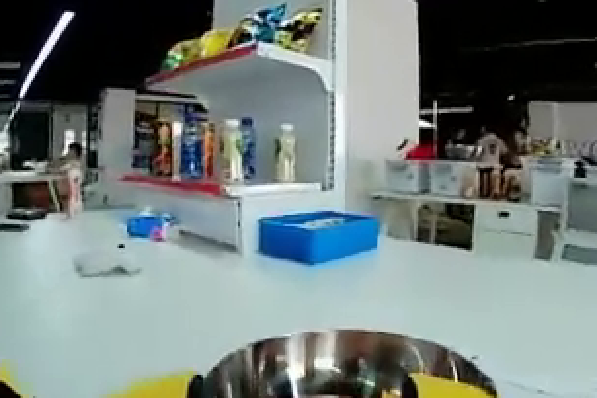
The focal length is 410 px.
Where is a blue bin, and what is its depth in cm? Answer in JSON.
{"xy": [285, 237], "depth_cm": 96.7}
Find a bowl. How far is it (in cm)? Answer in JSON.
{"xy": [354, 363], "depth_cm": 33.3}
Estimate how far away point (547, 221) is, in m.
2.015
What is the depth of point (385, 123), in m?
3.247
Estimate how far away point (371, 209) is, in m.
3.116
